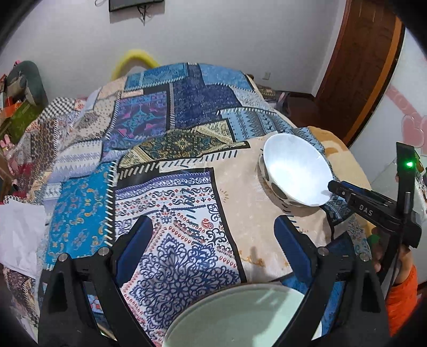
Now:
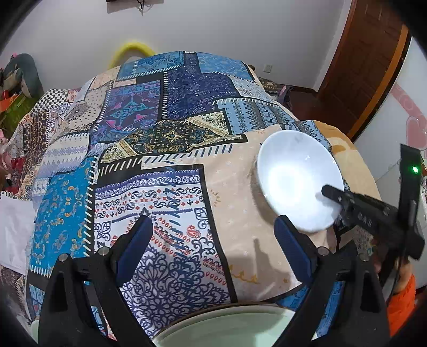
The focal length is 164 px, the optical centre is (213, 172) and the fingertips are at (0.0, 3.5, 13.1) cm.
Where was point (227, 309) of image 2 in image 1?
[239, 287]
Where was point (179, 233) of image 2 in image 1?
[195, 226]
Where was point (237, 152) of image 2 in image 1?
[241, 157]
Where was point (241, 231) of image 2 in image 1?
[247, 222]
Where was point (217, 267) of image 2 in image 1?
[228, 252]
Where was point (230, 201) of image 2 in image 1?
[237, 198]
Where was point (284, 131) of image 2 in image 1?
[279, 134]
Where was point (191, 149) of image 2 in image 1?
[202, 154]
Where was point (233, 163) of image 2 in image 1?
[238, 166]
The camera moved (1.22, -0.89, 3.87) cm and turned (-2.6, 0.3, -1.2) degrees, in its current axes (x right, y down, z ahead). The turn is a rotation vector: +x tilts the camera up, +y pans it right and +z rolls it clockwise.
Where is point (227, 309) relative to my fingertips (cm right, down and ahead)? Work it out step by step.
Match in image 1: (239, 287)
Lens distortion: too large to triangulate
Estimated depth ≈ 11.4 cm
Right of the camera ≈ 1.3 cm
Down from the camera ≈ 12.9 cm
Offset = (right, down, depth) − fingertips = (1.3, 12.9, 11.4) − (0.0, 3.5, 13.1) = (1.3, 9.4, -1.7) cm
Between the fingers? no
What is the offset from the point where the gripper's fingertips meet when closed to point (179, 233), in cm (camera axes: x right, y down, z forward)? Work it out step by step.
Match in image 1: (195, 226)
Lens distortion: too large to triangulate
Estimated depth ≈ 17.7 cm
Right of the camera ≈ -4.0 cm
Down from the camera ≈ 7.1 cm
Offset = (right, down, depth) − fingertips = (-4.0, 7.1, 17.7) − (0.0, 3.5, 13.1) = (-4.0, 3.6, 4.6) cm
Between the fingers? no
